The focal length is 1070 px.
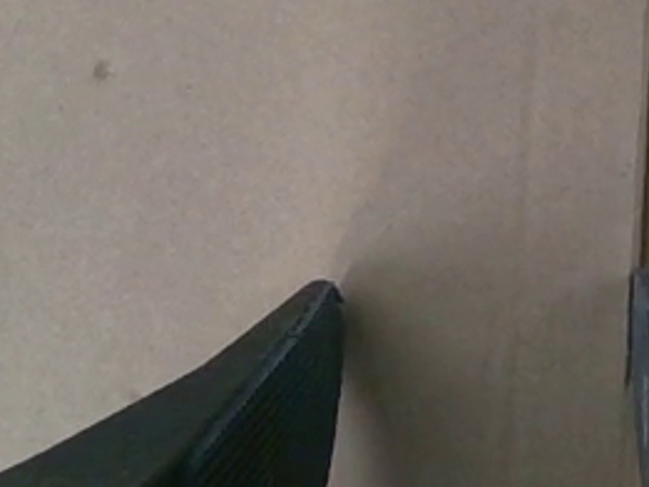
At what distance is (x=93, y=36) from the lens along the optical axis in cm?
15.7

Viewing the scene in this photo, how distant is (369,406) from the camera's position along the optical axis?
0.151m

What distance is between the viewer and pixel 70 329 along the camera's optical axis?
0.529 feet

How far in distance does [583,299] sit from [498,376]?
1.6cm

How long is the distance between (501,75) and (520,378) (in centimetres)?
4.1

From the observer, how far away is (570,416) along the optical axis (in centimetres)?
14.4

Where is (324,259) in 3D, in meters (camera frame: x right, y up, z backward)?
(0.001, -0.002, -0.151)

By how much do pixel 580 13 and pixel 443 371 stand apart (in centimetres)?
5.2

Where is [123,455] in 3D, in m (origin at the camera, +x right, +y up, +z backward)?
(-0.015, -0.016, -0.092)

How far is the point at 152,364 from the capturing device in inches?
6.24

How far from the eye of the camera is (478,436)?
0.148m

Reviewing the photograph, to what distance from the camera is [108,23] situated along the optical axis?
15.6 centimetres

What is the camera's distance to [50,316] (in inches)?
6.36

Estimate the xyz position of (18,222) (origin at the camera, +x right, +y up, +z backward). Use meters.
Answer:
(-0.041, 0.004, -0.162)

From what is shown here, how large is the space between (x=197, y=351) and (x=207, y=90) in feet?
0.118

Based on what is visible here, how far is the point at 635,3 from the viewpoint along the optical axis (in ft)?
0.457
